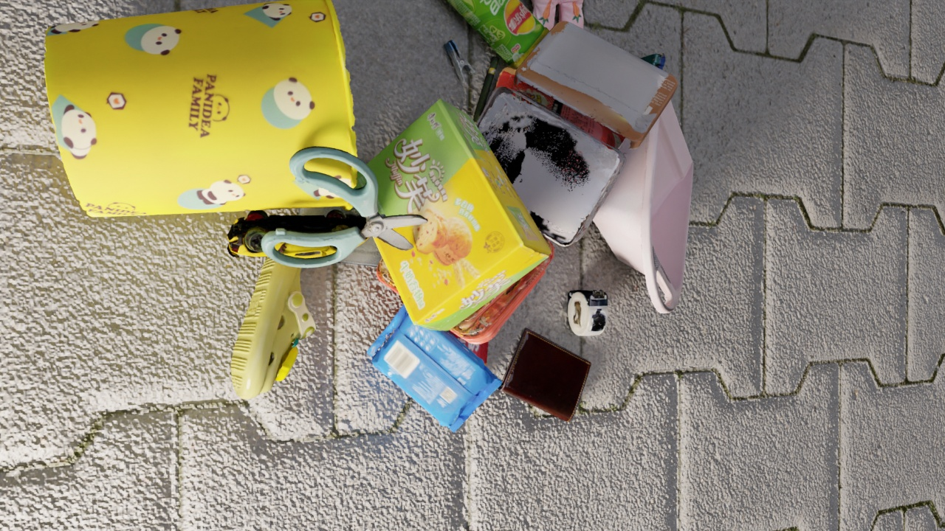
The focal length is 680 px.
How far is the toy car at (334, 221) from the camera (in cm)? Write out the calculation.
Opposite edges: (229, 230), (363, 227)
True size parallel to the image plane ~ 14.7 cm
Size in the image = sqrt((363 - 229)**2 + (230 - 227)**2) = 134 px
Distance from the camera = focal length * true size / size in the image = 680 * 14.7 / 134 = 74.6 cm
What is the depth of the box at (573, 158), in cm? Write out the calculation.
Opposite edges: (652, 56), (540, 231)
True size parallel to the image plane ~ 25.4 cm
Size in the image = sqrt((652 - 540)**2 + (231 - 56)**2) = 208 px
Distance from the camera = focal length * true size / size in the image = 680 * 25.4 / 208 = 83.0 cm
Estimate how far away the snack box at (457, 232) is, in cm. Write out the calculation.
Opposite edges: (393, 139), (491, 300)
True size parallel to the image plane ~ 21.2 cm
Size in the image = sqrt((491 - 393)**2 + (300 - 139)**2) = 188 px
Distance from the camera = focal length * true size / size in the image = 680 * 21.2 / 188 = 76.7 cm
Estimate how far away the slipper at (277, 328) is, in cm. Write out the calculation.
Opposite edges: (298, 268), (250, 398)
True size parallel to the image plane ~ 16.1 cm
Size in the image = sqrt((298 - 250)**2 + (398 - 268)**2) = 139 px
Distance from the camera = focal length * true size / size in the image = 680 * 16.1 / 139 = 78.8 cm
